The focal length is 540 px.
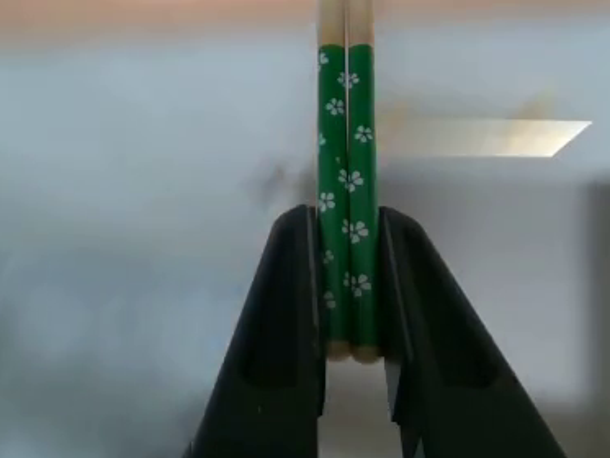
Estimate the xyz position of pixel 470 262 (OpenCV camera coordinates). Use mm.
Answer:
(189, 38, 611)

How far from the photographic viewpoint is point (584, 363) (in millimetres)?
543

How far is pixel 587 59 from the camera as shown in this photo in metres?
0.321

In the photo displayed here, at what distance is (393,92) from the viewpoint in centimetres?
39.9

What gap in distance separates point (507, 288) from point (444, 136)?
8.68 inches

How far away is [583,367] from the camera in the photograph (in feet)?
1.782

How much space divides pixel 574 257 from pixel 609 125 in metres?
0.229

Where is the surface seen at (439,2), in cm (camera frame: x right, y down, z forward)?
(7.2, -12.2, 28.7)

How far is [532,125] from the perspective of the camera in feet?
1.351

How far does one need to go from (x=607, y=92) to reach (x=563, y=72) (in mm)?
39

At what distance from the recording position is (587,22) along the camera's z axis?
0.942ft

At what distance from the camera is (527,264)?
59.3 cm

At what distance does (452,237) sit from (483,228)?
3.8 cm

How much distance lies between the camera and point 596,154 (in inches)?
17.28
